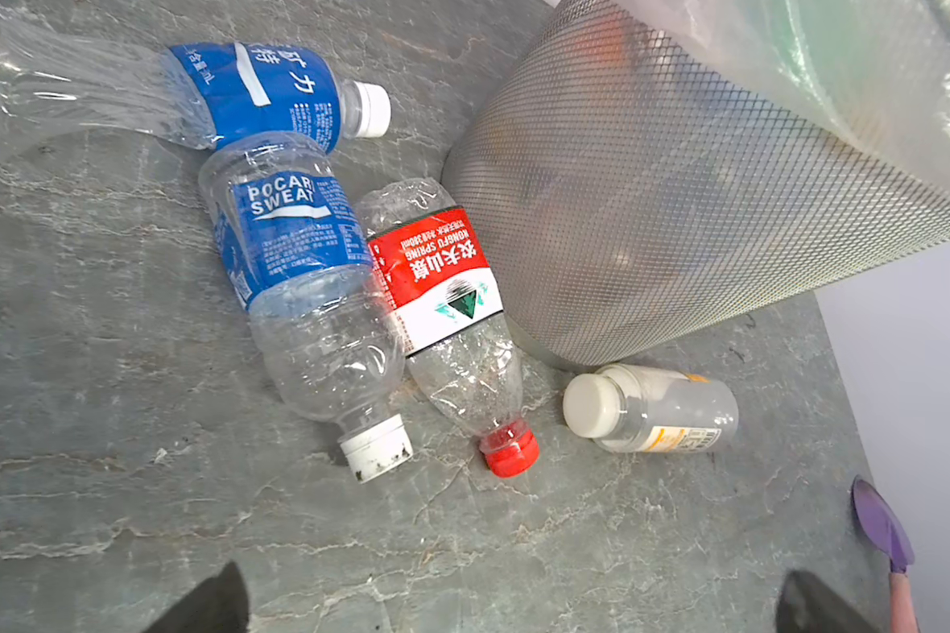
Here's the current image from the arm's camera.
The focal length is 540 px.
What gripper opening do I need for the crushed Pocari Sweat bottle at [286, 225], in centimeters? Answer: 6.2 centimeters
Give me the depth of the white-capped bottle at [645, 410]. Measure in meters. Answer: 0.369 meters
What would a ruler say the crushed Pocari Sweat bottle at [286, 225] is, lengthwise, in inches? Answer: 6.3 inches
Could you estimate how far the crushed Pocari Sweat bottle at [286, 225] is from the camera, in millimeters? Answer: 251 millimeters
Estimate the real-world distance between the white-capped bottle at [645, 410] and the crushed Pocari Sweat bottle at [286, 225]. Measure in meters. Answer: 0.252 meters
